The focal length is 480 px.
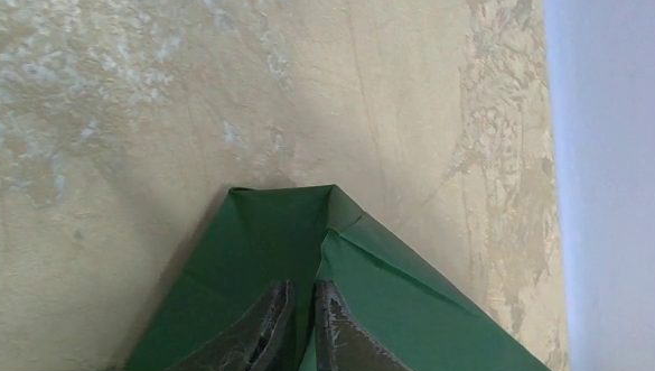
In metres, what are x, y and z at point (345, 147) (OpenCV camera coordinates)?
(0.009, -0.019, 0.247)

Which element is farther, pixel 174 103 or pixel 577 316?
pixel 577 316

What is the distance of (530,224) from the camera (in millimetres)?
388

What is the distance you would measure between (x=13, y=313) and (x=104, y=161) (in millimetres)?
60

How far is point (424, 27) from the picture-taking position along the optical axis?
0.27m

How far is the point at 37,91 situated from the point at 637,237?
0.43 m

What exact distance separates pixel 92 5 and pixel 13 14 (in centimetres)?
2.4

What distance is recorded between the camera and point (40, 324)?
168mm

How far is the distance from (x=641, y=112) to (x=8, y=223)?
0.39 m

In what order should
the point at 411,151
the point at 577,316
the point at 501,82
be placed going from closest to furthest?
the point at 411,151 < the point at 501,82 < the point at 577,316

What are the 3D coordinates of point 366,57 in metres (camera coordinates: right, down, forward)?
(0.020, -0.064, 0.246)

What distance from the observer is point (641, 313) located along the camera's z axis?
1.409ft

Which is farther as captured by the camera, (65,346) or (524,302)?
(524,302)

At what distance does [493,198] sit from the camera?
345mm

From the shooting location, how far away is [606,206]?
1.335 feet

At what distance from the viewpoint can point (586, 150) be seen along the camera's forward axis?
15.56 inches

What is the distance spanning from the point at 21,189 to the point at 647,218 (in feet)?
1.39

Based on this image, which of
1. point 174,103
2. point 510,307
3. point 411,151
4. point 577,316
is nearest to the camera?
point 174,103

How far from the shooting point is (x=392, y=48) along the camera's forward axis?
0.841 ft

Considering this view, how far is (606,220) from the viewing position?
0.41 m

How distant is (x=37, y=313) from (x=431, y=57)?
22.8 centimetres

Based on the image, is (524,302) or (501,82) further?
(524,302)

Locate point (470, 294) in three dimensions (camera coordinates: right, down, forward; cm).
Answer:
(10.5, 7.9, 34.8)
